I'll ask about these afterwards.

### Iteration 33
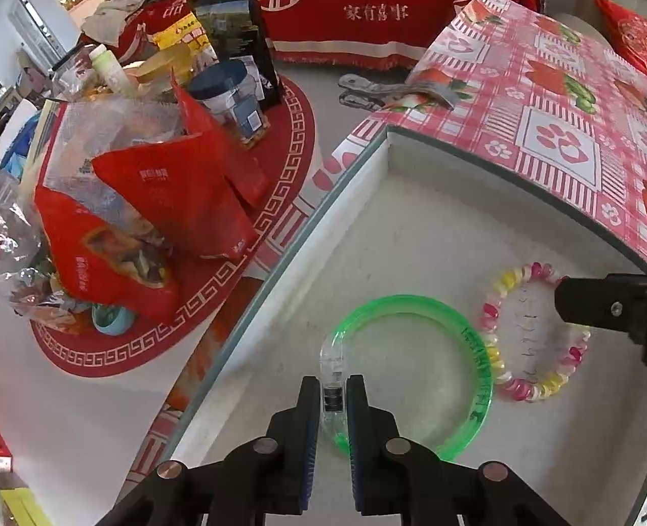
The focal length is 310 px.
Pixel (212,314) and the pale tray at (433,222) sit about 31 cm from each other.

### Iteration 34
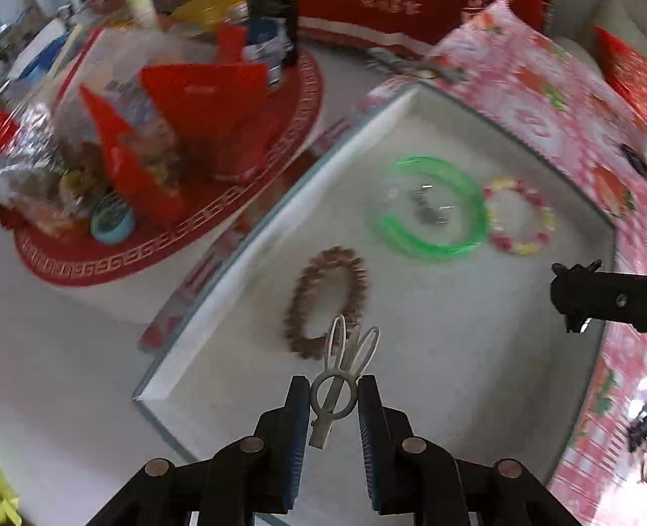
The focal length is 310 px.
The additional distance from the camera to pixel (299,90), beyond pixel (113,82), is 16 cm.
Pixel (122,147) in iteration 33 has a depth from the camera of 40 cm.

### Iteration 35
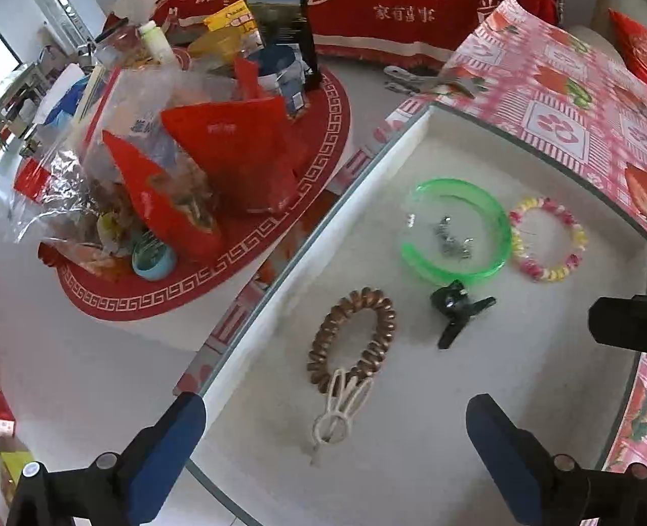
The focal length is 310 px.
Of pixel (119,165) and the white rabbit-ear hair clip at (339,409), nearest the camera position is the white rabbit-ear hair clip at (339,409).
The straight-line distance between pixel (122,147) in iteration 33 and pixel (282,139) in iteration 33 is 27 cm.
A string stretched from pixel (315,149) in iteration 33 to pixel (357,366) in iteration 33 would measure 42 cm.

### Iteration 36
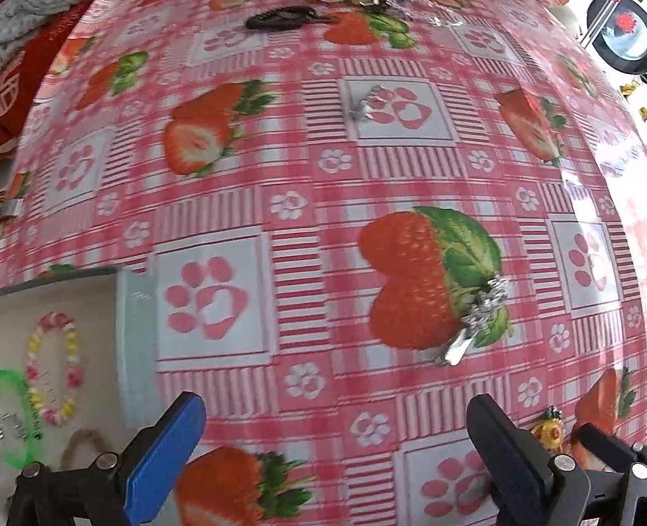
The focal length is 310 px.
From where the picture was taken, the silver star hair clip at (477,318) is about 15 cm away.
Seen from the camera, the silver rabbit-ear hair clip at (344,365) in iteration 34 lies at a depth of 13 cm.
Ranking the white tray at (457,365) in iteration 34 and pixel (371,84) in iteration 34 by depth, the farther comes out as pixel (371,84) in iteration 34.
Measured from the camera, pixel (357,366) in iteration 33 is 13 cm away.
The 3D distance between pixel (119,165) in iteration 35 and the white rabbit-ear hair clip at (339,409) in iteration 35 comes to 33 cm.
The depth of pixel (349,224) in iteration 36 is 17 cm.
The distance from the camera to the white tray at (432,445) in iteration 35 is 14 cm.
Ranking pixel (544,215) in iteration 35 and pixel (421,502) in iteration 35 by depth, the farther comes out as pixel (544,215) in iteration 35.
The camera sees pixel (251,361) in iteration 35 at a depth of 17 cm.
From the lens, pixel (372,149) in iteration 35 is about 24 cm away.
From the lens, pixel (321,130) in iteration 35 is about 54 cm away.
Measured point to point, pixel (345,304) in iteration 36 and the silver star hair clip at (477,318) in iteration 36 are 7 cm apart.
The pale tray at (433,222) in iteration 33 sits 16 cm from the camera.
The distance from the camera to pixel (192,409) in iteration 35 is 9 cm.
